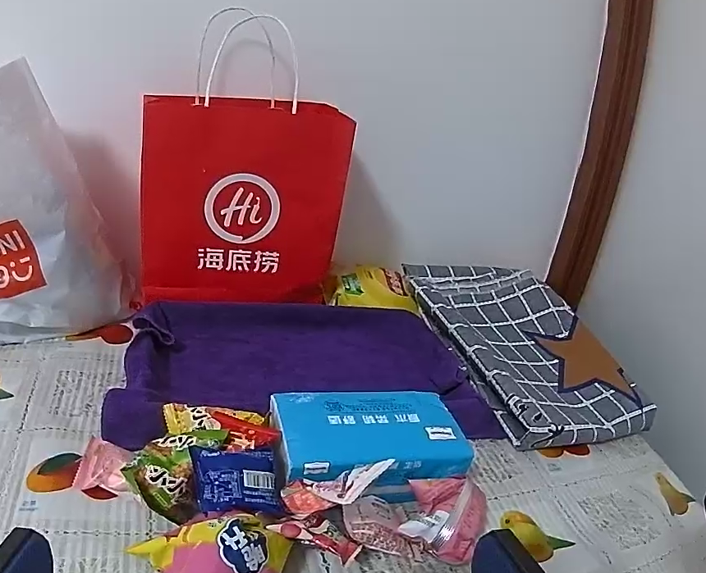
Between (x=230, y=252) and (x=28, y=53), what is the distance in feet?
1.204

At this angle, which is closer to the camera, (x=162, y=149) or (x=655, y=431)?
(x=162, y=149)

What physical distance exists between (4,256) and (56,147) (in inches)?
5.14

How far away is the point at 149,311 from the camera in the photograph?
0.536m

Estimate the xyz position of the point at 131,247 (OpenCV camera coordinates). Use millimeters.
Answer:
(-294, -61, 637)

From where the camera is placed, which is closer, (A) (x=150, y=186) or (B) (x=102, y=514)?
(B) (x=102, y=514)

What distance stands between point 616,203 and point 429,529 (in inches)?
26.81

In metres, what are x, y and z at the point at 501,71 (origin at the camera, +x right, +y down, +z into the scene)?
(0.230, -0.328, 0.690)

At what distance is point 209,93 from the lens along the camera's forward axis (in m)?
0.586

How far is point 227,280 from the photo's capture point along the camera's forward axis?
0.590m

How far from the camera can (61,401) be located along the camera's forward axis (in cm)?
41.6

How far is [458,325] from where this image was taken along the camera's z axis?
1.968ft

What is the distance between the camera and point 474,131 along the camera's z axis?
2.371 feet

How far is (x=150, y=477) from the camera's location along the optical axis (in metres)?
0.297

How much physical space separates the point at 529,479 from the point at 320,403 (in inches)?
8.99

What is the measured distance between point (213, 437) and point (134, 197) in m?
0.399

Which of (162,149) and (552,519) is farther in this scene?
(162,149)

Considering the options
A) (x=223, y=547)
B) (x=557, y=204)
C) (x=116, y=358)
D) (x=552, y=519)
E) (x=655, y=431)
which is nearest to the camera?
(x=223, y=547)

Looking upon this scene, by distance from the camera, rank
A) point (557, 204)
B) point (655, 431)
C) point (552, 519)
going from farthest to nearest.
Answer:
point (557, 204), point (655, 431), point (552, 519)

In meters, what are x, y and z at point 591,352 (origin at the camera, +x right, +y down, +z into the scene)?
(0.340, 0.076, 0.656)

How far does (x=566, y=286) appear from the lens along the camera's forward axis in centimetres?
86.2

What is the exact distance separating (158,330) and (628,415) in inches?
22.39

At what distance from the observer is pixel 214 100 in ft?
1.871
